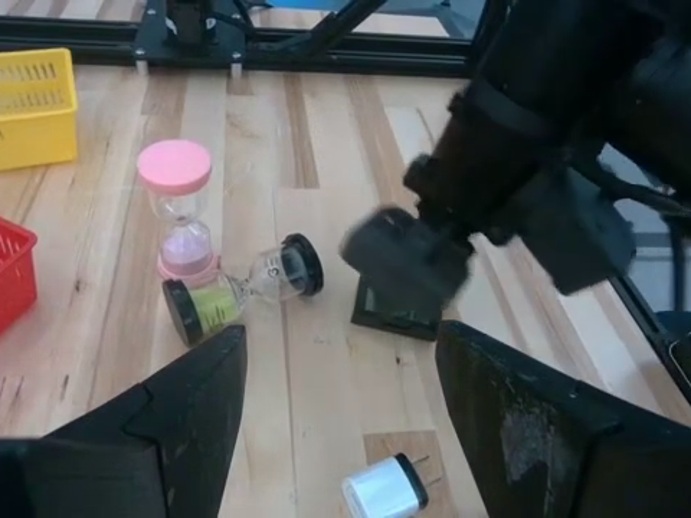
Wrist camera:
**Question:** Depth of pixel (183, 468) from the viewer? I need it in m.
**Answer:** 0.063 m

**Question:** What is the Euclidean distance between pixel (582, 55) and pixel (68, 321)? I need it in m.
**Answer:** 0.325 m

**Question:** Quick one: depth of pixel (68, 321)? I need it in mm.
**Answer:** 300 mm

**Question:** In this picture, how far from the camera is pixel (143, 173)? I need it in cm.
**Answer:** 26.4 cm

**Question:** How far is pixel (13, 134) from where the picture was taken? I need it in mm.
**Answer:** 355 mm

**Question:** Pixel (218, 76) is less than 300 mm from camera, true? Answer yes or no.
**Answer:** no

